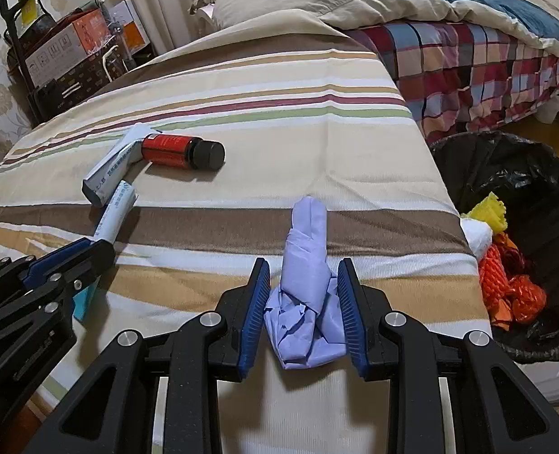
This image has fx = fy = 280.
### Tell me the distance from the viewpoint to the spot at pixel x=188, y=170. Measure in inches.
Around 7.7 inches

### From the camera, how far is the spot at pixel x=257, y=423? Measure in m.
Around 0.096 metres

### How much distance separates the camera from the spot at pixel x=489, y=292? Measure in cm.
Around 23.2 centimetres

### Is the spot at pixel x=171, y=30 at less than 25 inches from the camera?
Nope

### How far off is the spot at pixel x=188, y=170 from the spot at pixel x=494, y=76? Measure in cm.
Around 83.0 centimetres

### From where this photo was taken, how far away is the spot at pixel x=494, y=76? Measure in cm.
Around 52.1 centimetres

